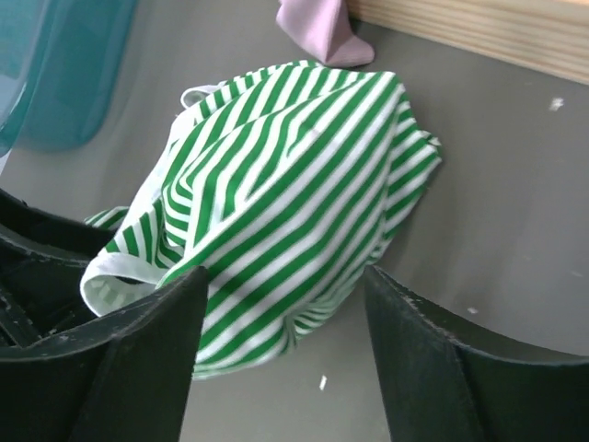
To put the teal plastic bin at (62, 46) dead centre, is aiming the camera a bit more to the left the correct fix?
yes
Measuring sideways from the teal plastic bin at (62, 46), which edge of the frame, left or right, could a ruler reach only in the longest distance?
right
